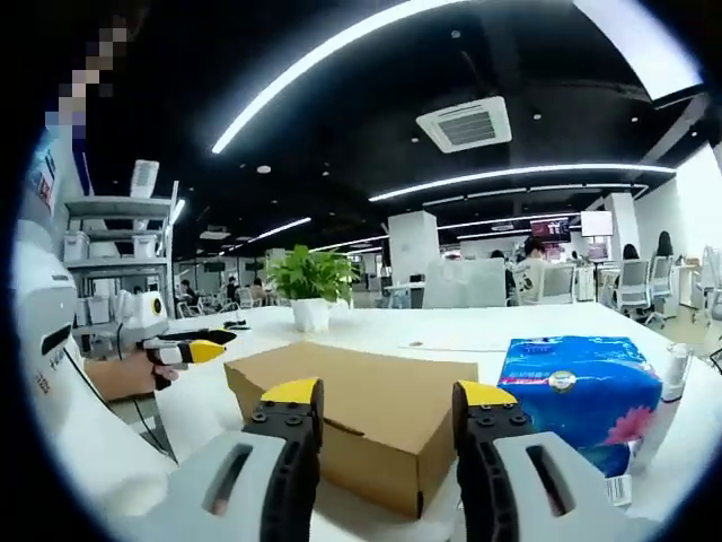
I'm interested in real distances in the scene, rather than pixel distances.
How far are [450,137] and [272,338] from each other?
2712 millimetres

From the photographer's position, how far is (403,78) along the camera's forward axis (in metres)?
1.628

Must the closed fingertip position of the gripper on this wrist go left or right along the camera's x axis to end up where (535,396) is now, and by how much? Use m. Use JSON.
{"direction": "right", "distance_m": 0.087}

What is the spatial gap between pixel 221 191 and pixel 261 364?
4256mm

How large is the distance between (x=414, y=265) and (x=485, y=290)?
15.286 ft

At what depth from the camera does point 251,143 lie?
2.334 meters

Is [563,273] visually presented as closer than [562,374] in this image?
No

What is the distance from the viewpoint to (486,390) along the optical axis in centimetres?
8.9

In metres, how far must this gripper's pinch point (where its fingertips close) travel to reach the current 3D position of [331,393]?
0.103

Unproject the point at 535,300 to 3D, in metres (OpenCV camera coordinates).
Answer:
(1.688, 0.284, 2.180)

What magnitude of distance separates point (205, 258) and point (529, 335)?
6.564m

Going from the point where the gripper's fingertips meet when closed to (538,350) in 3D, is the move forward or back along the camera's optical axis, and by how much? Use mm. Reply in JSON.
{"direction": "forward", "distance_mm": 30}

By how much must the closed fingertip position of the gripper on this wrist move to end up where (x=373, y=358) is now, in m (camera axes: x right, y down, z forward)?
(-0.019, 0.049, 0.157)

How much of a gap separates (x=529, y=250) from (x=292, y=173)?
349.7cm

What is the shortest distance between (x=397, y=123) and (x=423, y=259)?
146.86 inches

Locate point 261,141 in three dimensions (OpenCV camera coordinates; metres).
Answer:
(-1.480, -1.657, 2.348)

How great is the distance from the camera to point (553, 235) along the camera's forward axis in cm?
268.4

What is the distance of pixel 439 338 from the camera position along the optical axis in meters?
0.666

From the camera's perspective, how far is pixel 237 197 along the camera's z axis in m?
3.623

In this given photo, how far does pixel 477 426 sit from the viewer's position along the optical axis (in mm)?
66

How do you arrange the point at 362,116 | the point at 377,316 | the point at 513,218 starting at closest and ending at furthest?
the point at 377,316 < the point at 362,116 < the point at 513,218

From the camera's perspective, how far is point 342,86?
1.701 metres

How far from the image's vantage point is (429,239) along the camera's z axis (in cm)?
574.2

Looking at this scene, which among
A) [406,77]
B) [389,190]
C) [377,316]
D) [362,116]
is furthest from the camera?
[389,190]

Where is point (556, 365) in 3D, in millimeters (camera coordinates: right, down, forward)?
(127, 65, 126)

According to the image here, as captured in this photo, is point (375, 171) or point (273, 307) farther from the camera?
point (375, 171)
